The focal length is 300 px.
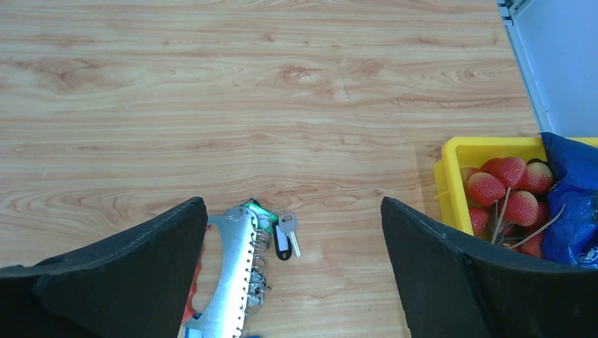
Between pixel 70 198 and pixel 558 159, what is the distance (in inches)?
22.28

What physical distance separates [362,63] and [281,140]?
178 mm

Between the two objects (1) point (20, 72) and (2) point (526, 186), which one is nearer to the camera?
(2) point (526, 186)

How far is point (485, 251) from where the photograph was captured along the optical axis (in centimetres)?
7.8

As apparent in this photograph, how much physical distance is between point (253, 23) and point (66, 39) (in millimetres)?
266

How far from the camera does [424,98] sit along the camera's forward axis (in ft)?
1.462

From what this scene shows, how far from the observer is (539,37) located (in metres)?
0.510

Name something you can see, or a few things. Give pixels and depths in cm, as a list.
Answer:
- key [288, 224]: 36.4 cm

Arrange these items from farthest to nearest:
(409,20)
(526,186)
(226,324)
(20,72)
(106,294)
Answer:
(409,20)
(20,72)
(526,186)
(226,324)
(106,294)

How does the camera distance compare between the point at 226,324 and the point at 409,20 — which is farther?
the point at 409,20

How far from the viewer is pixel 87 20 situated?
0.438 meters

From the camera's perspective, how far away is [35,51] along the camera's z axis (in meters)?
0.415

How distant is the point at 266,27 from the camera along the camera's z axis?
462mm

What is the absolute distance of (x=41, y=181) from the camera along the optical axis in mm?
361

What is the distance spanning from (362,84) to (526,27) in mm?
347

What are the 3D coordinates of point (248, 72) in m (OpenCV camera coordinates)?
(-0.068, -0.137, 0.434)

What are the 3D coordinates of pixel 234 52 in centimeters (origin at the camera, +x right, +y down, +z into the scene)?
(-9.0, -16.8, 44.2)

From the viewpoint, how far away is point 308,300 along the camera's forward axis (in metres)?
0.346
